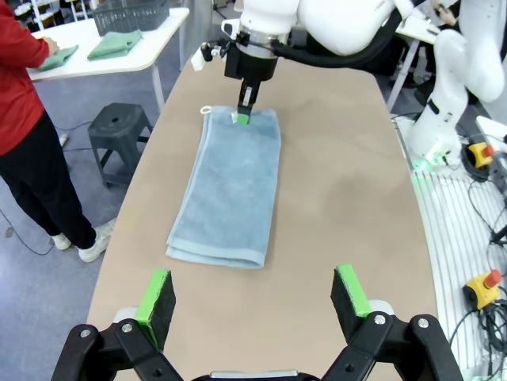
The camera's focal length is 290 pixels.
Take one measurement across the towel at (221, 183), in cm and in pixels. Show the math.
Actual span ≈ 16.7 cm
Edges: (190, 179), (275, 192)
Apparent span = √((275 − 190)² + (192 − 179)²) = 86 px
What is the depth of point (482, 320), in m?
0.51
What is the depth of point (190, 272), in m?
0.45
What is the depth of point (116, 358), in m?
0.09
